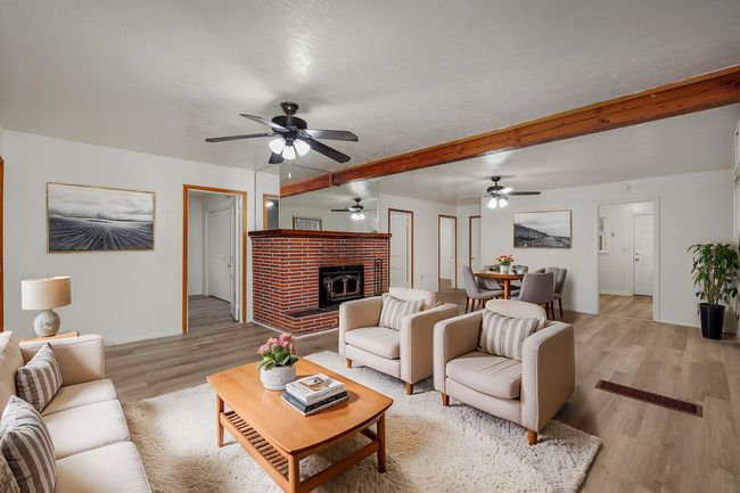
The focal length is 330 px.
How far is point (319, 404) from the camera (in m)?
1.840
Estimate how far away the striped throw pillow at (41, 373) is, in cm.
184.0
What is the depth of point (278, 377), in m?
2.039
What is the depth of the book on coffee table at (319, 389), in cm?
189.9
